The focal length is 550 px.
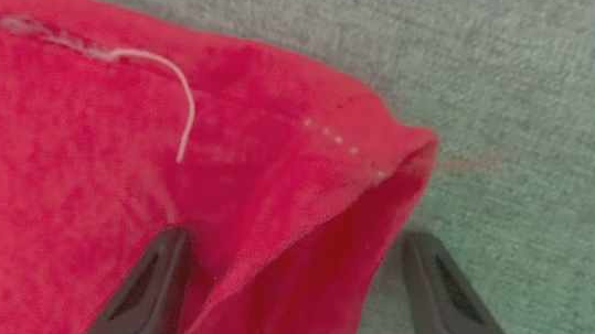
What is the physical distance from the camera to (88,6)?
0.310 ft

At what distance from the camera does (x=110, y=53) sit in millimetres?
94

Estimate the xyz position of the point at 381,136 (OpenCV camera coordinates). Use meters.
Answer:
(0.014, -0.005, 0.091)

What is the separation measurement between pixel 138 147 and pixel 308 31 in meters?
0.036

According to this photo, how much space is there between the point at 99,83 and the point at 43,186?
2.1 centimetres

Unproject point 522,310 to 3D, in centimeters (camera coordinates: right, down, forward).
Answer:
(4.0, 2.5, 9.7)

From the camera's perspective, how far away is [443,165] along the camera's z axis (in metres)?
0.097

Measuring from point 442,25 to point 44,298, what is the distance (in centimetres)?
8.6

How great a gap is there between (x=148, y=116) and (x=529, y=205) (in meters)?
0.069

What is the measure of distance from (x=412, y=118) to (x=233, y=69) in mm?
32

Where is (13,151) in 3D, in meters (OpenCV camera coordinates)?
(-0.051, -0.003, 0.096)

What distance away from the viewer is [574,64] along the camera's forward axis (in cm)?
9.5

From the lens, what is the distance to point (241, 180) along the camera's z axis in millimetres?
94

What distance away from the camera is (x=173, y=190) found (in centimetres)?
9.5

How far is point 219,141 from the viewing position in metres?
0.094

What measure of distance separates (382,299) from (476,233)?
0.020 meters

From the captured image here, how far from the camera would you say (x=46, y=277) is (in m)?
0.098

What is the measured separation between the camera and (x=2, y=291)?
0.322 ft
